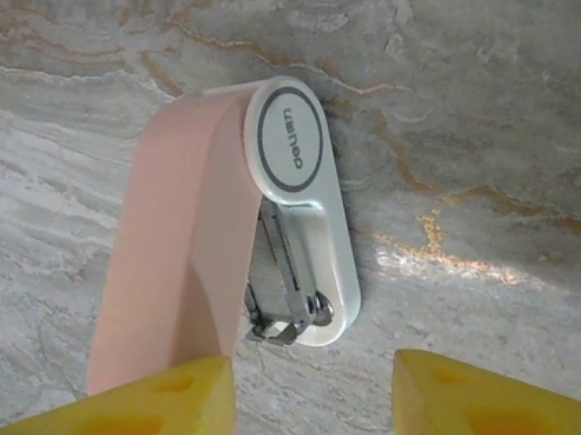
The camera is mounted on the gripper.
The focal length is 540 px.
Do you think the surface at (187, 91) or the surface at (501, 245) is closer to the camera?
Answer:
The surface at (501, 245).
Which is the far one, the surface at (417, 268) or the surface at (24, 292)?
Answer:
The surface at (24, 292).
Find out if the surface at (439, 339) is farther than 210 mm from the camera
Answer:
No.
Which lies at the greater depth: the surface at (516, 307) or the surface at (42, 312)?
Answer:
The surface at (42, 312).
